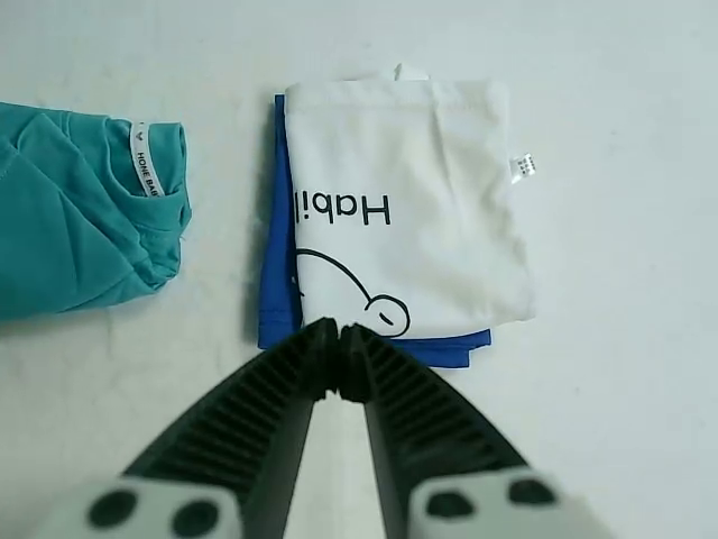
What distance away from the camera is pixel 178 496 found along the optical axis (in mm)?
73

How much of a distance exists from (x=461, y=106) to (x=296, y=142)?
105mm

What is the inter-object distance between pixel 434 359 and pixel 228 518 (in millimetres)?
249

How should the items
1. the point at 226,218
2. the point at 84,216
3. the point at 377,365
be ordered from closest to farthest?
the point at 377,365 < the point at 84,216 < the point at 226,218

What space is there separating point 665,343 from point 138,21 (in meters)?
0.427

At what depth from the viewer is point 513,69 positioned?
395mm

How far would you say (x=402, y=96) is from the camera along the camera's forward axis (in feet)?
1.038

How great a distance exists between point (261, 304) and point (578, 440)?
0.227m

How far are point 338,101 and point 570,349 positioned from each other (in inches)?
8.99

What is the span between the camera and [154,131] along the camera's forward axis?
28.0 cm

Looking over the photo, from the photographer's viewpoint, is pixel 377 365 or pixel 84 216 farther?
pixel 84 216

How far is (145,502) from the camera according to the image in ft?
0.233

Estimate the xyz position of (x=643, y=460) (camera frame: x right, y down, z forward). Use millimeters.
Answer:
(186, 131, 347)

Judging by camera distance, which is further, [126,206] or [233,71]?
[233,71]

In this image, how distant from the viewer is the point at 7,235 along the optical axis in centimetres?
25.0

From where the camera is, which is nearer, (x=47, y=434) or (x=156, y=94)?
(x=47, y=434)

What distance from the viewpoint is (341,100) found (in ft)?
1.021

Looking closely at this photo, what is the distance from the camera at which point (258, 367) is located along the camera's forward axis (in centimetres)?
11.1

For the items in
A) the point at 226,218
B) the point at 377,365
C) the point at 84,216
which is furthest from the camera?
the point at 226,218

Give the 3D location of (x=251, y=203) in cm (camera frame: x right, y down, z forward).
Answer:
(-7.5, -4.2, 32.0)

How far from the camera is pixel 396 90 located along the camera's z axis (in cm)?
31.7

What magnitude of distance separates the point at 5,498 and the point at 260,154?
0.235 metres

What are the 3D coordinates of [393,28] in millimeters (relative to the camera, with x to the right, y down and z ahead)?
(16, -179, 376)
